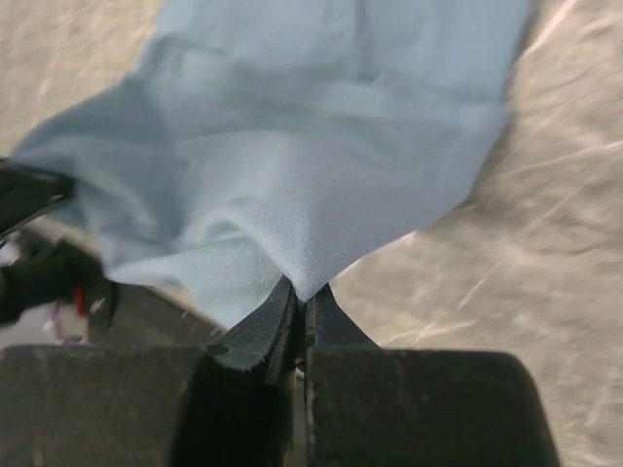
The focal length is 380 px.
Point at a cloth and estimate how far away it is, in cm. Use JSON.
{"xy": [366, 89], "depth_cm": 26.0}
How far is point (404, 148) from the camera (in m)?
0.24
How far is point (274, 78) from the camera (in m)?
0.29
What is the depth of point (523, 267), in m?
0.25
